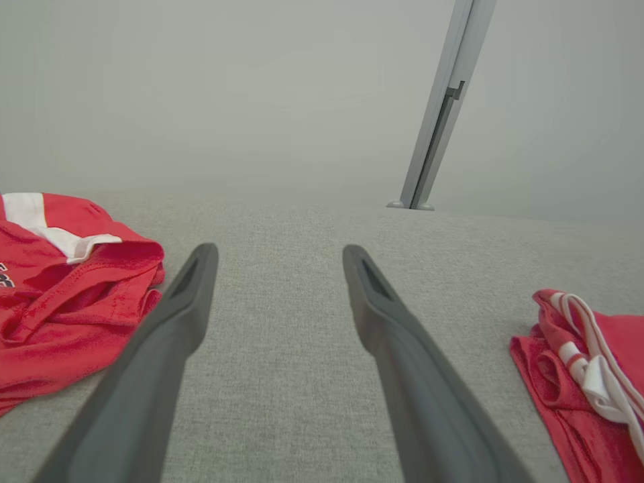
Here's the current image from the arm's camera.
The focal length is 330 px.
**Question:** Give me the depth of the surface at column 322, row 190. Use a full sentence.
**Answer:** Along the camera's viewing axis, the surface at column 322, row 190 is 29.3 in out.

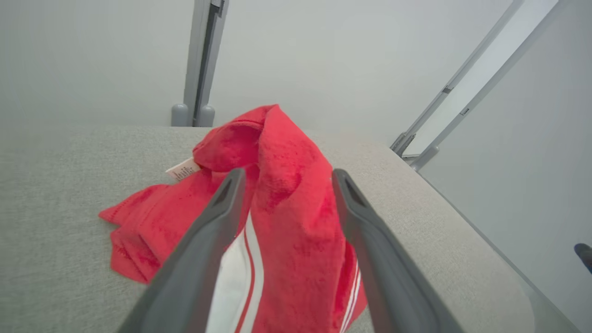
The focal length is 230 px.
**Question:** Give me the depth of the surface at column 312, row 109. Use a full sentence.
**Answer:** Along the camera's viewing axis, the surface at column 312, row 109 is 30.5 in out.

